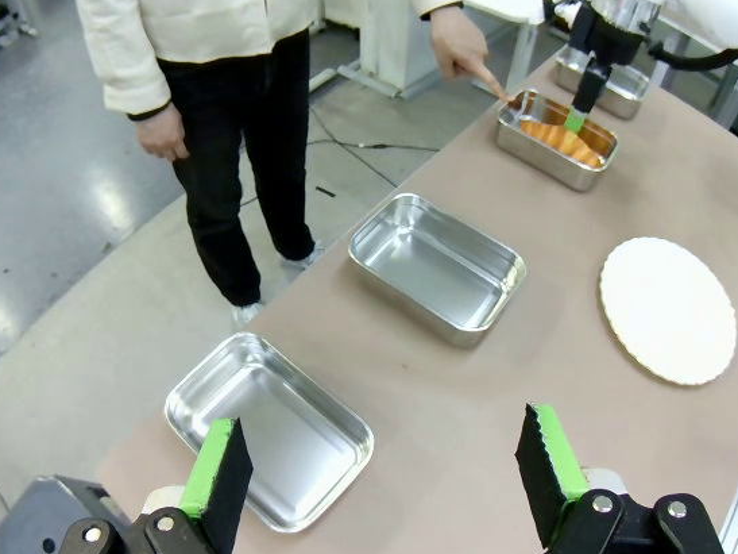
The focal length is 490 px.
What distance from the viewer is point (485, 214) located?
0.650 meters

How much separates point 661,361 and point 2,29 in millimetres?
4758

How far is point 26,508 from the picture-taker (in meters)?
0.769

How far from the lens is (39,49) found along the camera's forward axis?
2.787m

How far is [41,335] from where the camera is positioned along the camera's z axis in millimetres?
1525

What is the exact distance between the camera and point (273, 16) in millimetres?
758

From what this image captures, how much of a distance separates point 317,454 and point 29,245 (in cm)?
195.0

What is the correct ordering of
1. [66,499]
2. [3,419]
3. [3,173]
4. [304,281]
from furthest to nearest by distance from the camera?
[3,173] > [3,419] > [66,499] > [304,281]

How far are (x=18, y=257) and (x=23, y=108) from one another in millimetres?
1278

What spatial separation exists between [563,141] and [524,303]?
282 millimetres

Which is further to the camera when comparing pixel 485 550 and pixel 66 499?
pixel 66 499

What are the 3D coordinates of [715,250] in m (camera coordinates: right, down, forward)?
(0.544, -0.046, 0.633)

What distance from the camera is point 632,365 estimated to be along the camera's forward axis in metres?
0.524

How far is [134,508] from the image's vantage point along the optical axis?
41.8 cm

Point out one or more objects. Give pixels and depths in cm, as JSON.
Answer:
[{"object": "bread", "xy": [563, 138], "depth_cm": 68.3}]

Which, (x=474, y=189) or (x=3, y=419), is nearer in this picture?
(x=474, y=189)

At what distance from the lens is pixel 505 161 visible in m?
0.713

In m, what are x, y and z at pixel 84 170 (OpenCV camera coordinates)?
(-1.334, -0.512, 2.000)
